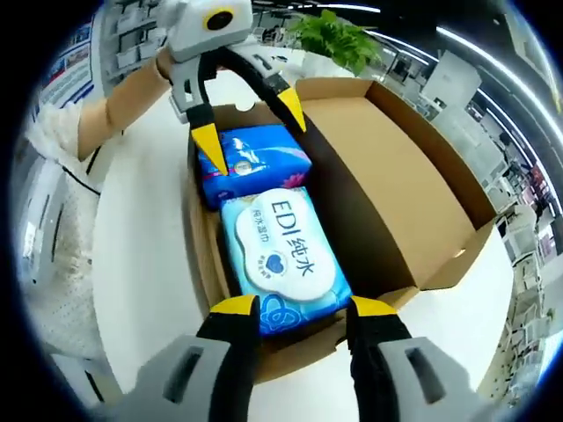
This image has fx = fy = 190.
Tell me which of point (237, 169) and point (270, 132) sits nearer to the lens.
point (237, 169)
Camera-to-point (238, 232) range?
~152mm
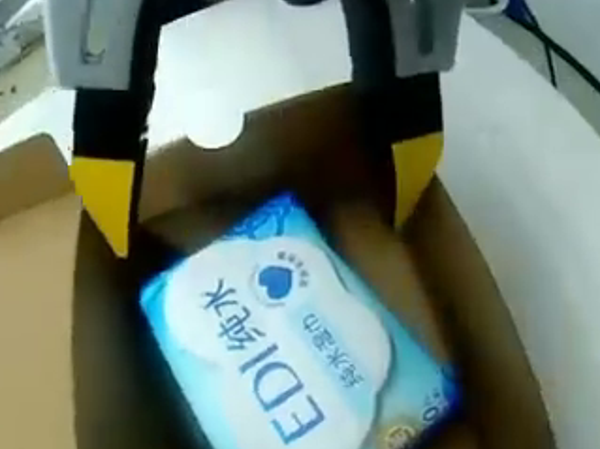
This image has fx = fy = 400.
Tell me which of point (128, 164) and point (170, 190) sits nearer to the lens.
point (128, 164)
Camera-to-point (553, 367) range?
~171mm
